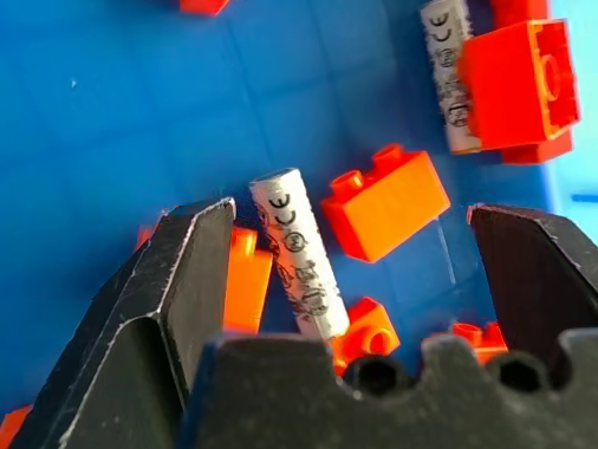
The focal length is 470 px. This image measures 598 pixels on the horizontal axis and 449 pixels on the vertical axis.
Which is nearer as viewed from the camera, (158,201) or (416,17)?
(158,201)

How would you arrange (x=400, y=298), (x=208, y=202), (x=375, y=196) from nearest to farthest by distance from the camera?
(x=208, y=202)
(x=375, y=196)
(x=400, y=298)

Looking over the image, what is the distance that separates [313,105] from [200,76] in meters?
0.034

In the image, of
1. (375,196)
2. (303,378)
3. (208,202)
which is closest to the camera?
(303,378)

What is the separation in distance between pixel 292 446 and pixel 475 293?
13.7cm

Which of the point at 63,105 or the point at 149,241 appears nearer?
the point at 149,241

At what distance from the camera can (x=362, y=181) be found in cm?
13.3

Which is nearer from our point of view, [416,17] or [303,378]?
[303,378]

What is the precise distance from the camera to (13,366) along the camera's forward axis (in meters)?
0.112

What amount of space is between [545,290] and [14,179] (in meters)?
0.112

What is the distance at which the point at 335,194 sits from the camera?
136 mm

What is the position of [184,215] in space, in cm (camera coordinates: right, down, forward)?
(-2.1, -0.2, 8.8)

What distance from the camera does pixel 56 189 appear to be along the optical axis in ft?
0.366

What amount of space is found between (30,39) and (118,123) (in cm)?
2.6

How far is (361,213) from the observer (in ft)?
0.422

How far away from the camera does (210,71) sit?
0.405 feet

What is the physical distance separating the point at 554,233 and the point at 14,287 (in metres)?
0.114

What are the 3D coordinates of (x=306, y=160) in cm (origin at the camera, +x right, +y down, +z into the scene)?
(0.2, -1.9, 13.8)

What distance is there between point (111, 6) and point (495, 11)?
11.7cm

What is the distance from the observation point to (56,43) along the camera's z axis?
0.109m

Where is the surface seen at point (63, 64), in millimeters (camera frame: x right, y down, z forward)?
(-55, -38, 110)

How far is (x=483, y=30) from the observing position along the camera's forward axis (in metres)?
0.150

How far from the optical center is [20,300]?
0.363 feet
